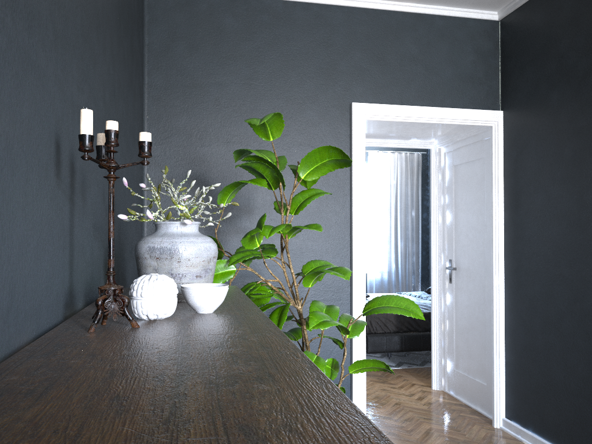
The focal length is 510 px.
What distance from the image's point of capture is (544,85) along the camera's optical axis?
327 centimetres

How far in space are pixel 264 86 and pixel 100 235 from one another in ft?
6.52

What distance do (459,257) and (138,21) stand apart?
3048mm

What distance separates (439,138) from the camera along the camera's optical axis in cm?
447

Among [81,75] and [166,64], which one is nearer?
[81,75]

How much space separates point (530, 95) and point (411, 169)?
16.8 ft

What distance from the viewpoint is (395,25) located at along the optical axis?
358cm

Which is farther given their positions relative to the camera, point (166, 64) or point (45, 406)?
point (166, 64)

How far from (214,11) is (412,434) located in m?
3.14

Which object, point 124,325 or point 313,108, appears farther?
point 313,108

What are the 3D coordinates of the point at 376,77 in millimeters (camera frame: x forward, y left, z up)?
(3545, -554, 1054)

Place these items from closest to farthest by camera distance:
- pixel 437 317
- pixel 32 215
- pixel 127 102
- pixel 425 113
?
pixel 32 215, pixel 127 102, pixel 425 113, pixel 437 317

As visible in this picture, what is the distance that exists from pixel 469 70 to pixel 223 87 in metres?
1.77

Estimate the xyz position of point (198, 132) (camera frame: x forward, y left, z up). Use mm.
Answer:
(3294, 626, 630)

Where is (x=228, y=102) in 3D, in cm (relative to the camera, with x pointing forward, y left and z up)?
(334, 44, 83)

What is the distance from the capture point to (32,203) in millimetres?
964

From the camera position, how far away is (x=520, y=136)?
138 inches

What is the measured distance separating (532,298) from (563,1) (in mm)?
1854

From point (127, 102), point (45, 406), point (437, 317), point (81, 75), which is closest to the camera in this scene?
point (45, 406)

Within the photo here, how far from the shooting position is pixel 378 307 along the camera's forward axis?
219cm

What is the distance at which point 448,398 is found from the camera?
4.36m

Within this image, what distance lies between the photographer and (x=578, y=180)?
298 centimetres

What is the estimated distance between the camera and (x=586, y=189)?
9.57ft
